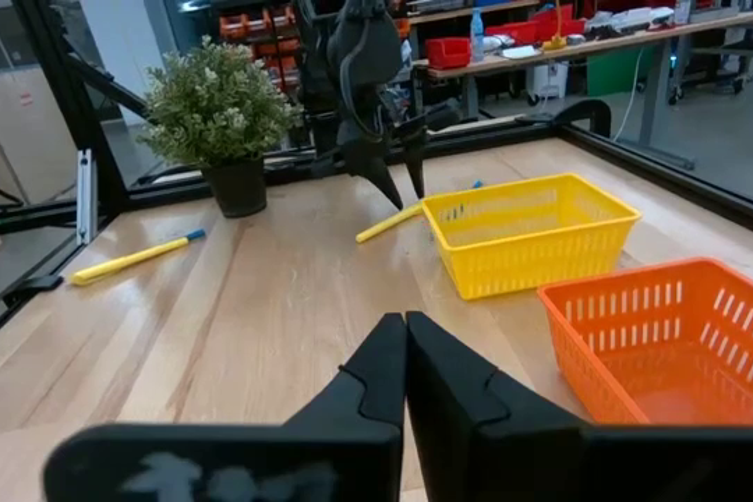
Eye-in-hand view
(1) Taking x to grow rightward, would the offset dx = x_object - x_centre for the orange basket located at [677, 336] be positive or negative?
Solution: positive
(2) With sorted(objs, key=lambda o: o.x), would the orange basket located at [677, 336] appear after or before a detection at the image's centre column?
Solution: after
